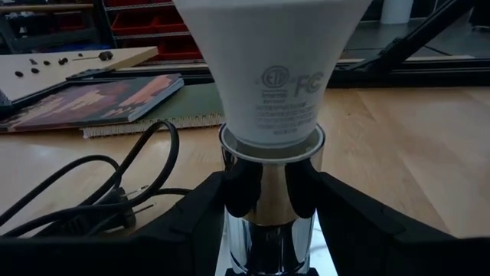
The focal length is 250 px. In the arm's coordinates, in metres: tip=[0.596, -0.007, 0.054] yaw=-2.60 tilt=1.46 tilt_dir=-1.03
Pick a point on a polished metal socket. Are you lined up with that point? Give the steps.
Polished metal socket: pixel (267, 222)
Spot straight below the gripper: (270, 264)
Gap right in the image ≈ -0.002 m
Gap up in the image ≈ -0.021 m, after correcting for the viewing angle (in raw pixels, the point is above the landing spot)
Image right, in the arm's axes = (cos(yaw), sin(yaw)) = (cos(-2.60), sin(-2.60)) = (-0.857, -0.516)
Image up, in the arm's axes = (-sin(yaw), cos(yaw)) = (0.516, -0.857)
Move = gap right · image right + gap up · image up = -0.002 · (-0.857, -0.516) + (-0.021) · (0.516, -0.857) = (-0.009, 0.019) m
New position = tip + move = (0.596, -0.007) + (-0.009, 0.019) = (0.587, 0.012) m
Distance to move = √((-0.009)² + 0.019²) = 0.021 m
Lined up (within 0.02 m)? 0.021 ≥ 0.02, so no
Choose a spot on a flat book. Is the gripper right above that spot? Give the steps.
Flat book: pixel (91, 100)
Spot straight below the gripper: (270, 264)
Gap right in the image ≈ -0.221 m
Gap up in the image ≈ 0.230 m
Image right, in the arm's axes = (cos(yaw), sin(yaw)) = (cos(-2.60), sin(-2.60)) = (-0.857, -0.516)
Image up, in the arm's axes = (-sin(yaw), cos(yaw)) = (0.516, -0.857)
Move = gap right · image right + gap up · image up = -0.221 · (-0.857, -0.516) + 0.230 · (0.516, -0.857) = (0.308, -0.083) m
New position = tip + move = (0.596, -0.007) + (0.308, -0.083) = (0.904, -0.090) m
Distance to move = √(0.308² + (-0.083)²) = 0.319 m
Lined up (within 0.02 m)? 0.319 ≥ 0.02, so no
